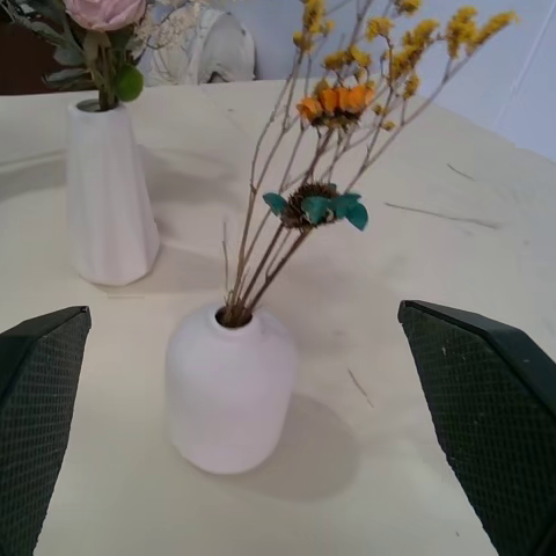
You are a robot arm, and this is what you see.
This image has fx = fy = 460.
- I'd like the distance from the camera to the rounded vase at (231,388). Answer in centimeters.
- The depth is 23.3 cm.
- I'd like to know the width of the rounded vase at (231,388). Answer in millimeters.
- That'd be about 68 mm.
